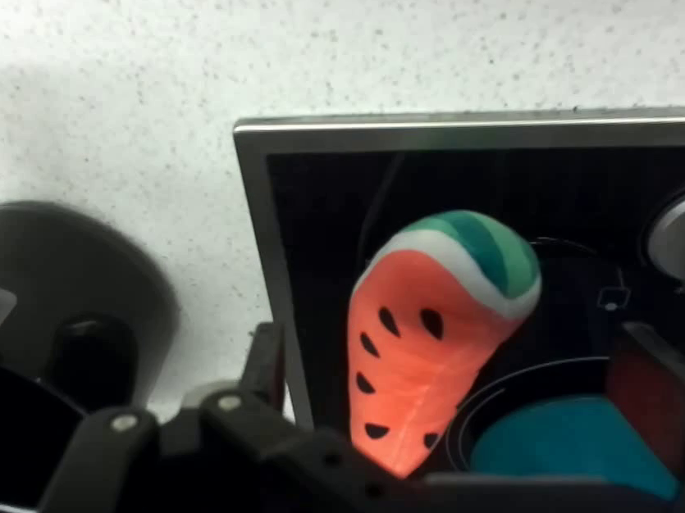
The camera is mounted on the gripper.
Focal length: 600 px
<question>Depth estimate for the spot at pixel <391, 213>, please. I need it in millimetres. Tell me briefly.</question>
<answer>Measured from the camera, the spot at pixel <391, 213> is 225mm away.</answer>
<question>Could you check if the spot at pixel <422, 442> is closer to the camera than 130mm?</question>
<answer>no</answer>
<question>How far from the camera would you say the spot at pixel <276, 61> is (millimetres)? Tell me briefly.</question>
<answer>The camera is separated from the spot at pixel <276, 61> by 196mm.</answer>
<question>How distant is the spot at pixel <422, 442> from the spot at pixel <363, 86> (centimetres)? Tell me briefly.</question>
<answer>Going straight from the spot at pixel <363, 86> to the spot at pixel <422, 442> covers 12.6cm.</answer>
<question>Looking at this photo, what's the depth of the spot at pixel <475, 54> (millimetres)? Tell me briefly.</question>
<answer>The distance from the camera to the spot at pixel <475, 54> is 186mm.</answer>
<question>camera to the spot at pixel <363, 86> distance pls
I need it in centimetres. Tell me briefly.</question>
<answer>The range from the camera to the spot at pixel <363, 86> is 19.8cm.</answer>
